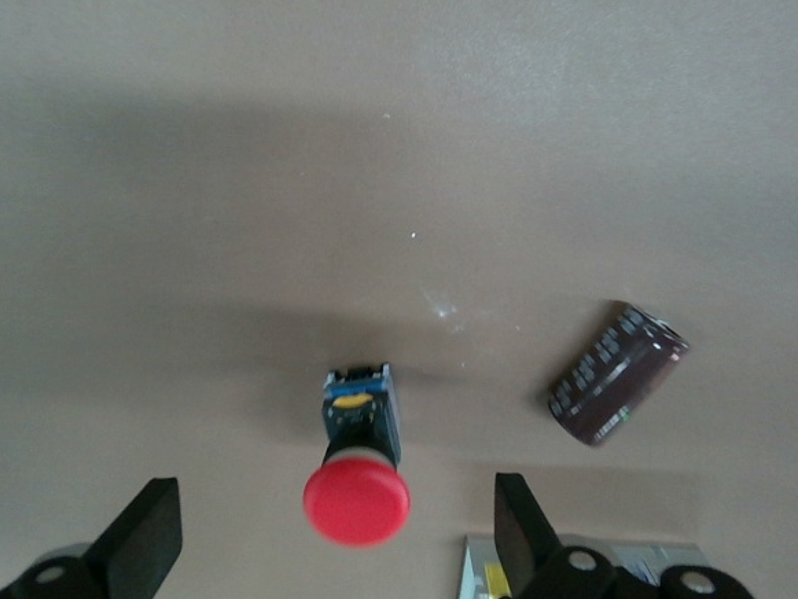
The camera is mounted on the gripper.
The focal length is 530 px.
* **the red button at <356, 499> grasp width:** 0.038 m
